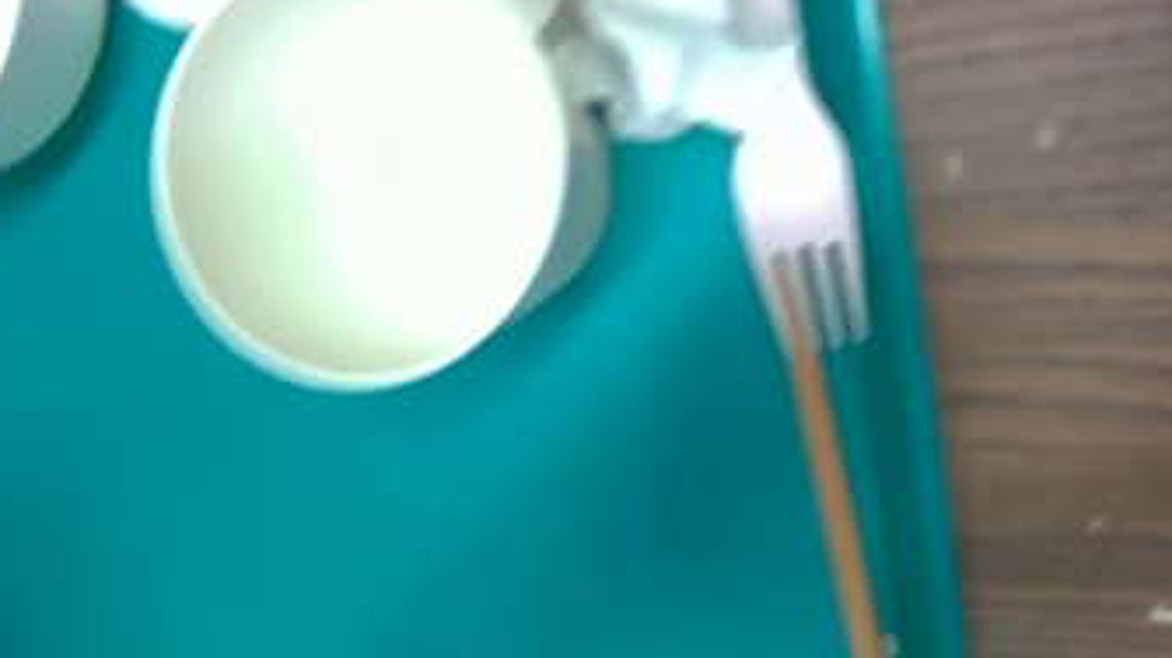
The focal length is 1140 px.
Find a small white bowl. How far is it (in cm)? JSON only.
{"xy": [383, 187], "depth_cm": 21.8}
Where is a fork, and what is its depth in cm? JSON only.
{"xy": [792, 201], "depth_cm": 25.1}
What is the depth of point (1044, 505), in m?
0.263
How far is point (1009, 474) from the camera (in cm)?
26.4
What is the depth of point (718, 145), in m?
0.265
